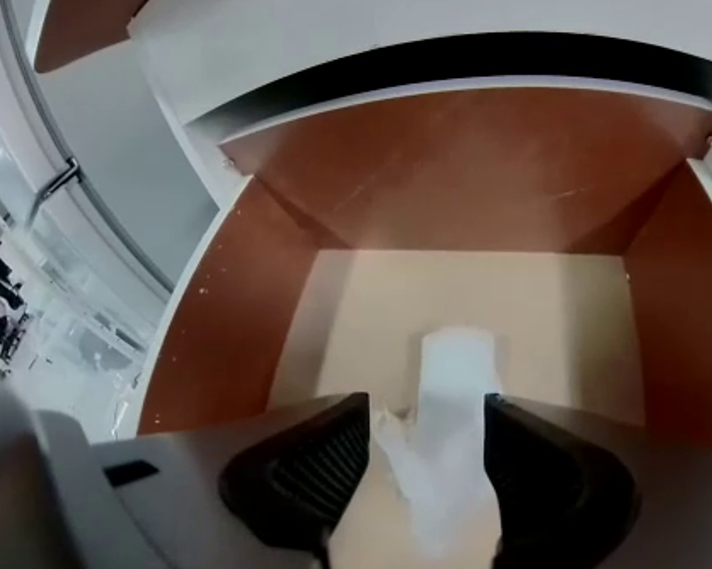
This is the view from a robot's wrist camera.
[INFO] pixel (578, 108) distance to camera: 67 millimetres
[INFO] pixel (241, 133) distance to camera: 149 millimetres
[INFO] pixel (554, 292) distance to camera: 146 millimetres
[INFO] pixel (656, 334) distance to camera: 87 millimetres
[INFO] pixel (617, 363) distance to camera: 109 millimetres
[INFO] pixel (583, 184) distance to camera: 96 millimetres
